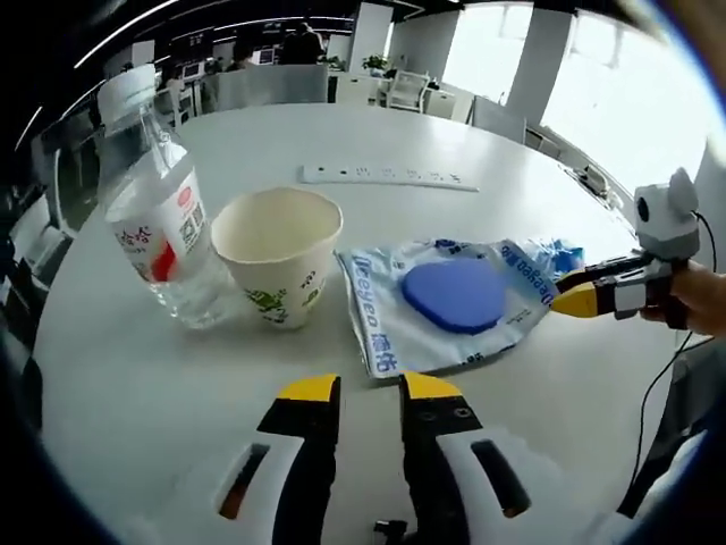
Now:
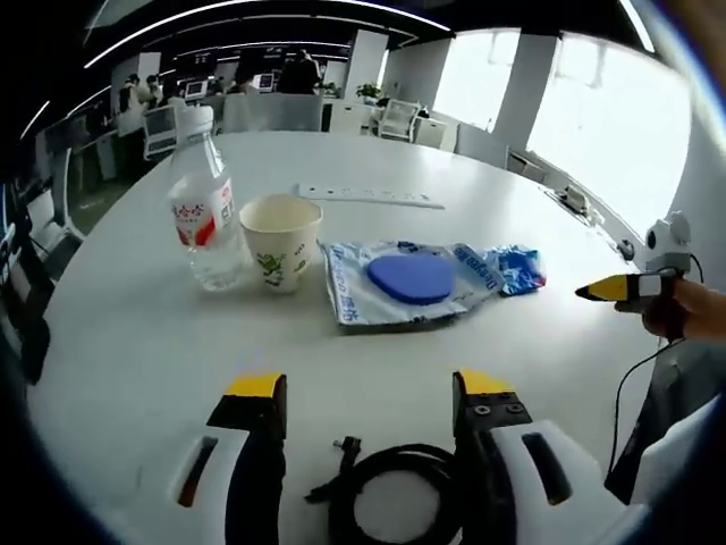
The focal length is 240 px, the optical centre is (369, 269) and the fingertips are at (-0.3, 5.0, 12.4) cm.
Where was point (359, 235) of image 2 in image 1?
[386, 234]
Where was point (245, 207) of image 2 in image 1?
[221, 215]
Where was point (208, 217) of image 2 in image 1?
[161, 242]
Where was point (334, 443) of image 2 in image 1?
[375, 526]
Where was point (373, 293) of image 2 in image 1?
[413, 323]
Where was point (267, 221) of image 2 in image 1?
[254, 243]
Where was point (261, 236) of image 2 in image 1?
[247, 268]
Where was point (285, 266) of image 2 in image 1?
[288, 302]
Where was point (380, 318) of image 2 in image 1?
[425, 362]
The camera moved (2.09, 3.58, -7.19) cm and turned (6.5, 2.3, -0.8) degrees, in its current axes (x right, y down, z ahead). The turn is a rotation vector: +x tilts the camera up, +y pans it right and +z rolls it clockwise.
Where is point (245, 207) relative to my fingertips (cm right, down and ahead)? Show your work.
In image 1: (221, 215)
Lens distortion: noticeable, but triangulation still works here
Corrected for the turn = (221, 215) rotated by (-6.5, -2.3, 0.8) degrees = (211, 240)
Disparity in x = 211 - 245 = -34 px
Pixels from centre = 211 - 369 = -158 px
Depth = (focal length * move right - pixels from centre * move ahead) / disparity = (240 * 2.09 - (-158) * (-7.19)) / (-34) = (501.6 - 1136.02) / (-34) = -634.42 / (-34) = 18.7 cm
Right of the camera: about -11.0 cm
Down from the camera: about -5.6 cm
From the fingertips = (right, down, depth) - fingertips = (-11.0, -5.6, 18.7) - (-0.3, 5.0, 12.4) = (-10.7, -10.6, 6.3) cm
Between the fingers? no
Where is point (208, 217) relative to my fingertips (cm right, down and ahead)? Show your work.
In image 1: (161, 242)
Lens distortion: too large to triangulate
Depth: about 15.2 cm
Right of the camera: about -12.5 cm
Down from the camera: about -4.0 cm
From the fingertips = (right, down, depth) - fingertips = (-12.5, -4.0, 15.2) - (-0.3, 5.0, 12.4) = (-12.2, -9.0, 2.8) cm
Between the fingers? no
